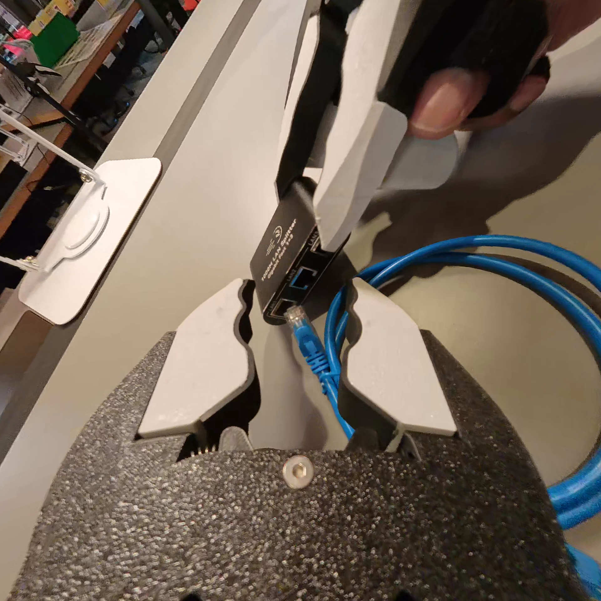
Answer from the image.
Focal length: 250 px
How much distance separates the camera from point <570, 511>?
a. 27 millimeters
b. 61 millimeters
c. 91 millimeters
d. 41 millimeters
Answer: c
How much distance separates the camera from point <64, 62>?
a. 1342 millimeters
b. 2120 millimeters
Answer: a
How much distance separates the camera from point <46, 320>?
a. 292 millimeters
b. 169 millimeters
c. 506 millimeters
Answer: a
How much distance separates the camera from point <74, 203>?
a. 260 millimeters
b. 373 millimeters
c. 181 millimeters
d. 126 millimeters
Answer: b
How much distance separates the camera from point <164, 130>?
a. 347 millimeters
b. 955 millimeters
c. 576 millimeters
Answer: a
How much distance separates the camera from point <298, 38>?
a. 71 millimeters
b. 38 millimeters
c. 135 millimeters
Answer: c
